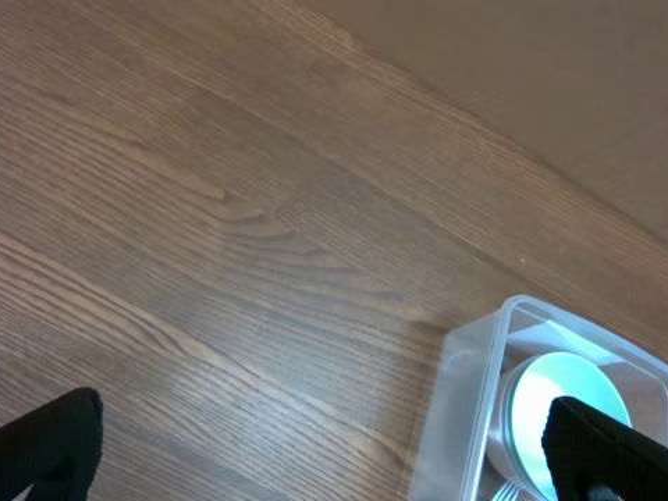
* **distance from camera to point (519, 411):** 36.7 centimetres
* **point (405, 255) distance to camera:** 43.8 centimetres
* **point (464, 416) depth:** 32.7 centimetres
